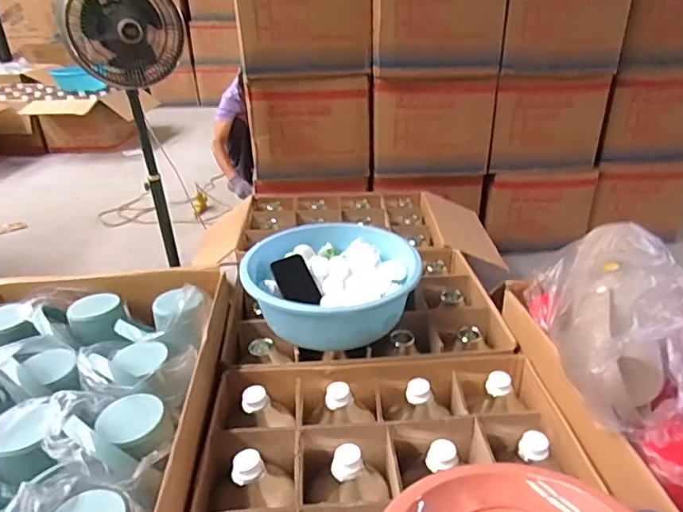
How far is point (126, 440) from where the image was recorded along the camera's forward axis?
741 mm

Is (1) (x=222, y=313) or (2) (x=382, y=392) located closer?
(2) (x=382, y=392)

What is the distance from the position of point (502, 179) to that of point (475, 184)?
0.311 feet

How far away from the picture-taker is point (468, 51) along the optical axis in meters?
1.596

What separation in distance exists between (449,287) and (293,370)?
0.472 meters

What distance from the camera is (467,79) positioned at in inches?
64.60

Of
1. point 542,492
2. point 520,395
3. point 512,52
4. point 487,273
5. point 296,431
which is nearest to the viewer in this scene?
point 542,492

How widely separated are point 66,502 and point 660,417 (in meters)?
0.774

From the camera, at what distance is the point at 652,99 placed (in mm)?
1708

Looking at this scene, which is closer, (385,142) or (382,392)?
(382,392)

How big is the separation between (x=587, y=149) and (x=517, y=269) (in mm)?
500

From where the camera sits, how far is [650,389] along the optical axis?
0.696 metres

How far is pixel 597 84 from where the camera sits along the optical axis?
168.7 centimetres

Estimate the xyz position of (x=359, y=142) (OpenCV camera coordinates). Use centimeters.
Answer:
(6.6, -39.8, 178.7)

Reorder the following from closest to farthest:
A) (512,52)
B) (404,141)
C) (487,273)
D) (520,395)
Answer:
(520,395)
(487,273)
(512,52)
(404,141)

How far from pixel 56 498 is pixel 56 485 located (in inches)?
0.77

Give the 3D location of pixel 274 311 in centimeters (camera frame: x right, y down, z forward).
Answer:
(-12.6, 10.6, 98.0)

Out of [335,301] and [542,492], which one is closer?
[542,492]

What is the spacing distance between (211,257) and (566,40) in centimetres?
131.4

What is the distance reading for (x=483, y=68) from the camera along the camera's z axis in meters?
1.624

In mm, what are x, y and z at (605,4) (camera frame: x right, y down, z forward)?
(840, -800, 1568)

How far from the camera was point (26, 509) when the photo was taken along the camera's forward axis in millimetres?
627

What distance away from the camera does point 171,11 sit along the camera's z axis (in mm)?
1345
